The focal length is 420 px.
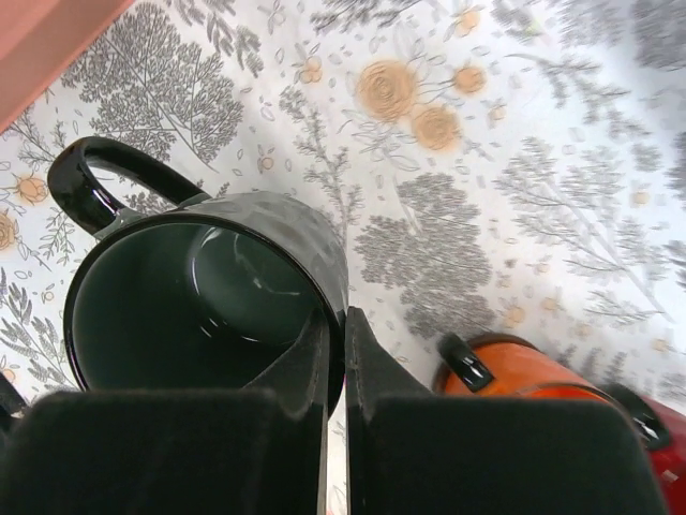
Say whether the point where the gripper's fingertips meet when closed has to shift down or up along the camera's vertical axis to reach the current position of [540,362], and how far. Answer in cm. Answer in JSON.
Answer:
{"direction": "down", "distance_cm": 3.8}

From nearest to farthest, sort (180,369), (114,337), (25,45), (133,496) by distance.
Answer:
(133,496), (114,337), (180,369), (25,45)

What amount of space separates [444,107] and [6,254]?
0.316 meters

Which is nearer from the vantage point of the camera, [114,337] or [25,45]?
[114,337]

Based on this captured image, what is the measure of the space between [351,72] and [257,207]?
16.9 centimetres

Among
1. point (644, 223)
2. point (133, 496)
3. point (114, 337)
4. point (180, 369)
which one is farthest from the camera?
point (644, 223)

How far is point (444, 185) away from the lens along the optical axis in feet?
0.942

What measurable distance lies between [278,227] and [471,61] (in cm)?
21.5

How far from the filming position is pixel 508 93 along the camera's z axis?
0.281 meters

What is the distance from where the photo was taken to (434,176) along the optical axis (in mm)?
287

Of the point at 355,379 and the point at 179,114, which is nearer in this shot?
the point at 355,379

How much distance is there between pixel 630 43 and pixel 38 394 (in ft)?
1.568

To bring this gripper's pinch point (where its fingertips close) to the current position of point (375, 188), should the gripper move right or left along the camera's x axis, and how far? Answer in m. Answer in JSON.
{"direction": "right", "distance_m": 0.023}

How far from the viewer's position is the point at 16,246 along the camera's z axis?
0.287 meters

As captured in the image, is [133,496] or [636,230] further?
[636,230]

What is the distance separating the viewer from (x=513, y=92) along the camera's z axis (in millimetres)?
281

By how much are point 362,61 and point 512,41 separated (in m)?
0.101

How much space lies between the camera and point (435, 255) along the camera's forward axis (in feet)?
0.959

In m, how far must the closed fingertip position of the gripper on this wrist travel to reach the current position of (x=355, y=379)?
0.065

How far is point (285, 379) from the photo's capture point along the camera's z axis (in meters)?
0.084

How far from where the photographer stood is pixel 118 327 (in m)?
0.154

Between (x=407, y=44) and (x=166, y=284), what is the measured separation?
0.714 ft

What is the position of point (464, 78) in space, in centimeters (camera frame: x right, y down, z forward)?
(8.1, -12.2, 28.0)

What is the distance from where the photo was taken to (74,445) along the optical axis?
3.1cm

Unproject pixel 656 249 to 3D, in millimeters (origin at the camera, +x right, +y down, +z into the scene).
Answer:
(221, -9, 294)

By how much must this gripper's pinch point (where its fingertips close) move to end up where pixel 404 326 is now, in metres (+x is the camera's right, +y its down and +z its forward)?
(0.045, 0.026, 0.148)

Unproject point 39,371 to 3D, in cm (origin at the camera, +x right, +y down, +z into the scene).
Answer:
(-21.7, 7.8, 29.7)
